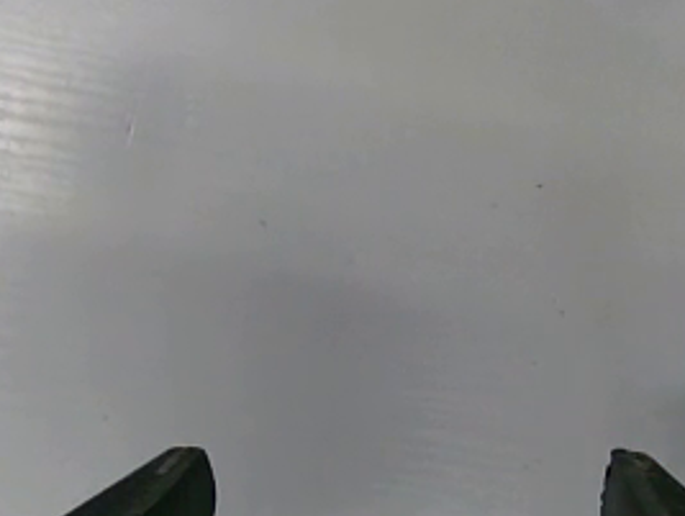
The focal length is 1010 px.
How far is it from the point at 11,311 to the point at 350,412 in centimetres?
10.9

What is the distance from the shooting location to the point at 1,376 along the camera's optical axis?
0.307 meters

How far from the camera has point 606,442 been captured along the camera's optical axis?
0.354 m

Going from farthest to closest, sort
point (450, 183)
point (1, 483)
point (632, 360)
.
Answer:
point (632, 360)
point (450, 183)
point (1, 483)

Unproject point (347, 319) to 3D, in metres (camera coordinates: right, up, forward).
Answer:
(0.002, -0.020, 0.328)

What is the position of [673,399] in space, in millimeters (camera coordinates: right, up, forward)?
(121, -51, 359)

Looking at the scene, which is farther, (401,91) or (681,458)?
(681,458)

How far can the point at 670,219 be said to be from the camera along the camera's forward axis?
351 millimetres

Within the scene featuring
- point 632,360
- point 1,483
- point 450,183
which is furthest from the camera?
point 632,360

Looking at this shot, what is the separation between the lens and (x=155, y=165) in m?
0.311

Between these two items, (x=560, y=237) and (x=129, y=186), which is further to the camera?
(x=560, y=237)

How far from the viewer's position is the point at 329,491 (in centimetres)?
33.3

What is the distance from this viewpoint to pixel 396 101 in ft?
1.066

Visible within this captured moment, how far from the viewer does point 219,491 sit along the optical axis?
32.5 centimetres

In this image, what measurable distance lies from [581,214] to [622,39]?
59 mm

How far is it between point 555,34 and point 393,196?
76 mm

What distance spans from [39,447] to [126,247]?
6.7 centimetres

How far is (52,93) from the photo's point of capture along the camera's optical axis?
0.303 meters

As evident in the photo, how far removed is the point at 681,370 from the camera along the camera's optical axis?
0.358 metres

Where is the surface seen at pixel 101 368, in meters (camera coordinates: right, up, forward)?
(-0.073, -0.034, 0.313)

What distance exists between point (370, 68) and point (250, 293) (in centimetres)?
8.0

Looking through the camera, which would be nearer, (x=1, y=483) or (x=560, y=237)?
(x=1, y=483)

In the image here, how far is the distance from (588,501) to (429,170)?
13.4cm
